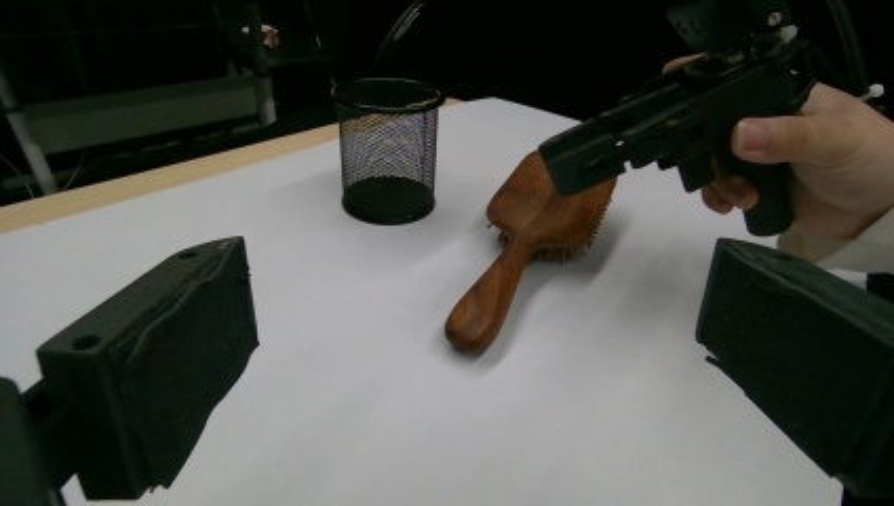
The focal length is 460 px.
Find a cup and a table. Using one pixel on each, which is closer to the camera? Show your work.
Cup: pixel (389, 148), depth ≈ 34.8 cm
Table: pixel (317, 401), depth ≈ 23.5 cm
Depths: 23.5 < 34.8
Answer: table
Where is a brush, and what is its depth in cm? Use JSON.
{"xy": [521, 247], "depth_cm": 31.3}
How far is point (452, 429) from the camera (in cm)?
22.7
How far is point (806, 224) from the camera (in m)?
0.282
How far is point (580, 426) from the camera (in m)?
0.233
